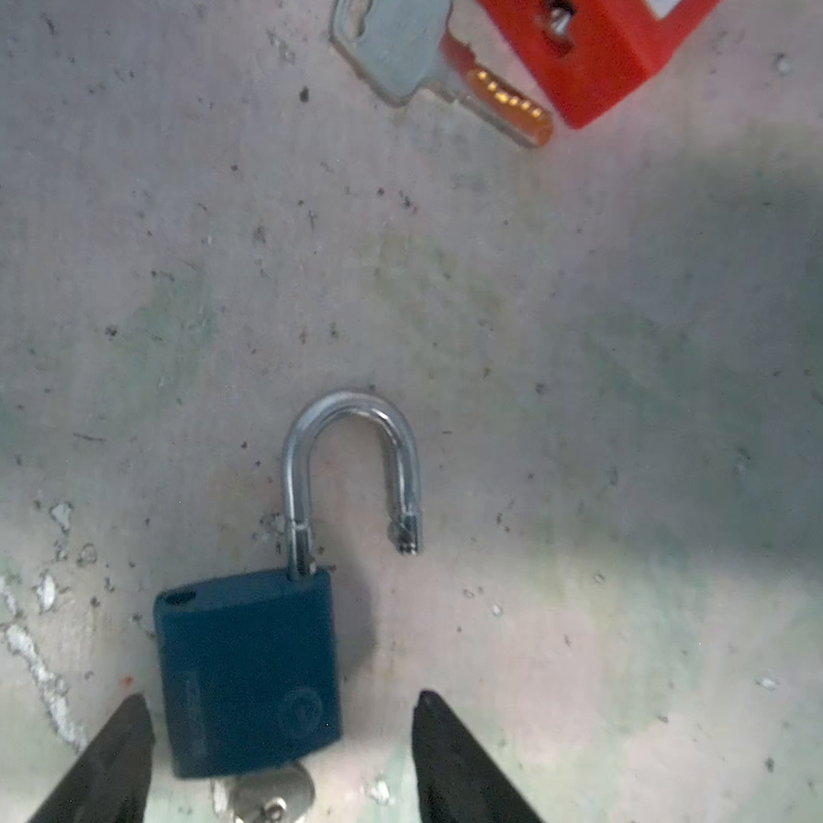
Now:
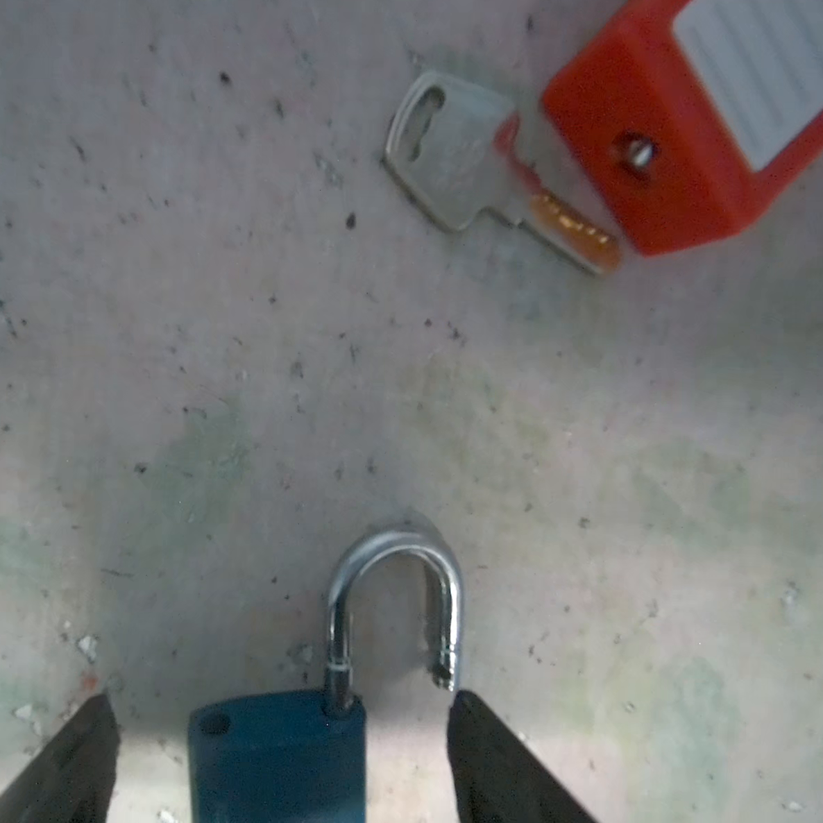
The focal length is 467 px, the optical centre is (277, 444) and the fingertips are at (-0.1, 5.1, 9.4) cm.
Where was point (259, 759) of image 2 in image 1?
[224, 618]
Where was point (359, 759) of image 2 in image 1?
[325, 619]
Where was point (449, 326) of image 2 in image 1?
[400, 195]
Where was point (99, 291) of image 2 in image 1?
[69, 158]
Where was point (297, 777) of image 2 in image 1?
[264, 633]
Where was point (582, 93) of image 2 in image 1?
out of view
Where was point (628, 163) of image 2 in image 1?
[550, 32]
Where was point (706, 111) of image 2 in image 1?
out of view
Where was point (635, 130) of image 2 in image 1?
out of view
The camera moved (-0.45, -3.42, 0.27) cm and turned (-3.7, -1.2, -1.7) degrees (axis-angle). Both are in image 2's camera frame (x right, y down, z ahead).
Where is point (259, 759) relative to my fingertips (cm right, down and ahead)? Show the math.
Match in image 1: (224, 618)
Lens distortion: small
Corrected for the turn = (224, 618) rotated by (3.7, 1.2, 1.7) degrees = (230, 583)
Disparity in y = 583 - 759 = -176 px
Pixels from centre = 583 - 444 = 139 px
Depth = (focal length * move down - pixels from centre * move ahead) / disparity = (467 * (-3.42) - 139 * 0.27) / (-176) = (-1597.14 - 37.53) / (-176) = -1634.67 / (-176) = 9.3 cm
Right of the camera ~ -0.3 cm
Down from the camera ~ 5.8 cm
Offset = (right, down, depth) - fingertips = (-0.3, 5.8, 9.3) - (-0.1, 5.1, 9.4) = (-0.2, 0.7, -0.1) cm
Between the fingers? yes
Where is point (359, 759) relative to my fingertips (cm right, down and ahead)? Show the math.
Match in image 1: (325, 619)
Lens distortion: small
Corrected for the turn = (325, 619) rotated by (3.7, 1.2, 1.7) degrees = (329, 587)
Disparity in y = 587 - 759 = -172 px
Pixels from centre = 587 - 444 = 143 px
Depth = (focal length * move down - pixels from centre * move ahead) / disparity = (467 * (-3.42) - 143 * 0.27) / (-172) = (-1597.14 - 38.61) / (-172) = -1635.75 / (-172) = 9.5 cm
Right of the camera ~ 1.7 cm
Down from the camera ~ 6.0 cm
Offset = (right, down, depth) - fingertips = (1.7, 6.0, 9.5) - (-0.1, 5.1, 9.4) = (1.8, 0.9, 0.1) cm
Between the fingers? yes
